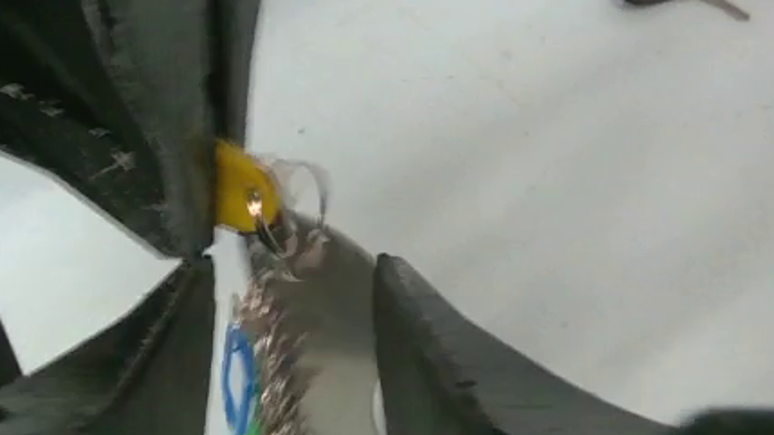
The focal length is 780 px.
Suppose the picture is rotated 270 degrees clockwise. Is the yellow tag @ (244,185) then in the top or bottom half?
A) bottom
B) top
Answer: A
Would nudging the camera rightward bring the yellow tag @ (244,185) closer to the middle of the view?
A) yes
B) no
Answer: B
